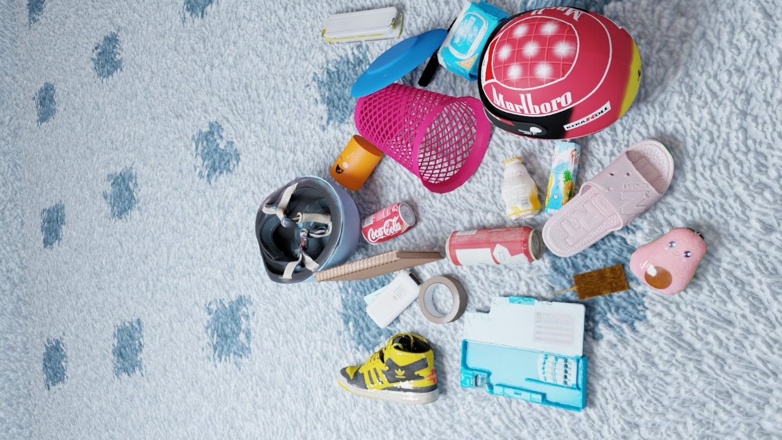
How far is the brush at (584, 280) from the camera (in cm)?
94.3
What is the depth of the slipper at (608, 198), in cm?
89.0
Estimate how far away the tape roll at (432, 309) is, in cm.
109.9
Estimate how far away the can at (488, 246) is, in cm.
102.2
